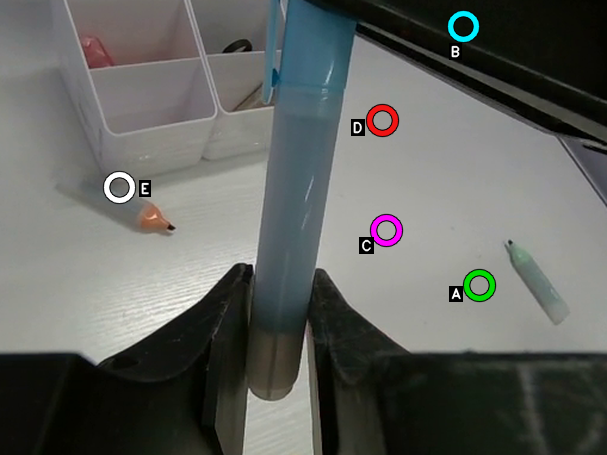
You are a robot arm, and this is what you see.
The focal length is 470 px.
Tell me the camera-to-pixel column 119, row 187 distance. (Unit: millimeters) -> 396 millimetres.
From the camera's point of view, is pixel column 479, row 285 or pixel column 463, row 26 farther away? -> Pixel column 479, row 285.
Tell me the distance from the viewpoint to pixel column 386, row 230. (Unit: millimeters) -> 495 millimetres.
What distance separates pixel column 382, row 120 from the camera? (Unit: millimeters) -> 579 millimetres.
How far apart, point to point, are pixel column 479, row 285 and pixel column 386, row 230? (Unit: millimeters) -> 120 millimetres.
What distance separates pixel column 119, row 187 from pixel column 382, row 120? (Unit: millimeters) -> 329 millimetres.
